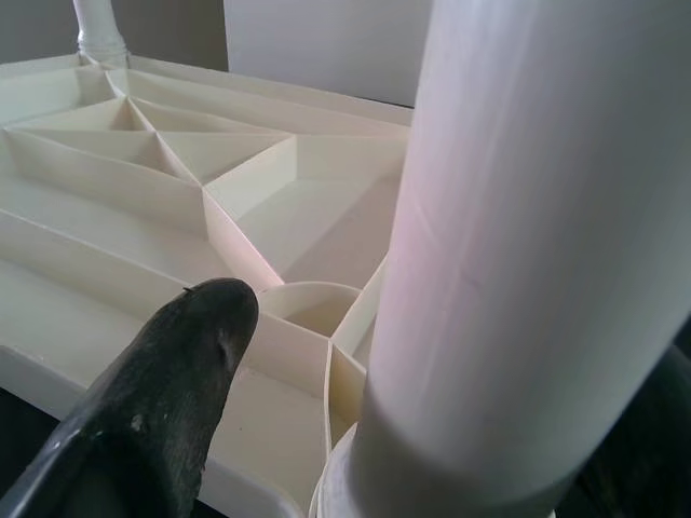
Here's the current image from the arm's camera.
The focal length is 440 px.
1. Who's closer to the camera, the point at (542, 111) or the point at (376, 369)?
point at (542, 111)
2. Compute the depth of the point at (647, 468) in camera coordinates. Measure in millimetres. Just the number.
58
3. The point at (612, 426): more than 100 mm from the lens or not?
no
